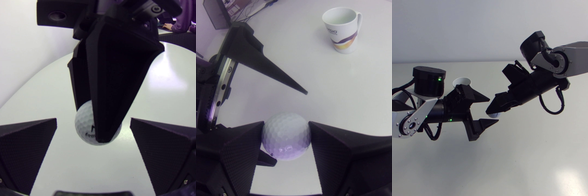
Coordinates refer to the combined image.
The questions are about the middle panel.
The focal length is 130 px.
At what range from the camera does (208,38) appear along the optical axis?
6.515 ft

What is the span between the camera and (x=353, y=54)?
281mm

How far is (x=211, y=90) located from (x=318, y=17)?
460mm

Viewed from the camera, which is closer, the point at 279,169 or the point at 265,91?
the point at 279,169

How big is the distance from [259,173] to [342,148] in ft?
0.91

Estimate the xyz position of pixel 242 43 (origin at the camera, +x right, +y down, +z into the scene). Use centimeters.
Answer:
(-4.7, -5.0, 10.0)

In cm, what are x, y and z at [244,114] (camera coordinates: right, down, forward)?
(-14.9, 5.1, 35.9)

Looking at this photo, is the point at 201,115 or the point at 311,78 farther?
the point at 311,78

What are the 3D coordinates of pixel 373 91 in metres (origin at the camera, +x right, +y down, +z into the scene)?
(0.170, -0.013, 0.227)

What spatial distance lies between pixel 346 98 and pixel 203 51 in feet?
9.72

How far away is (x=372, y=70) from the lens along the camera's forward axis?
24.3cm

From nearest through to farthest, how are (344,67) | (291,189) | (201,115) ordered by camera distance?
(201,115) → (291,189) → (344,67)

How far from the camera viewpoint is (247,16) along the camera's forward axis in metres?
0.78

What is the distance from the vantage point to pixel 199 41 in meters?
1.89

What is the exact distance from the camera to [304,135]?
0.363 ft

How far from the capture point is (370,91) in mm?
230

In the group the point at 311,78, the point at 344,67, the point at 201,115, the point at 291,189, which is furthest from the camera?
the point at 311,78

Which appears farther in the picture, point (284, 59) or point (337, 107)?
point (284, 59)

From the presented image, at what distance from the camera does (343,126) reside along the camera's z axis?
0.23 meters

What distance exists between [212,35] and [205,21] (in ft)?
1.30

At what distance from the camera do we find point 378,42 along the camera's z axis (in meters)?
0.26

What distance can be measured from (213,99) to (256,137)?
6.2cm

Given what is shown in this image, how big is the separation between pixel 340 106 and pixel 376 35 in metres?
0.24
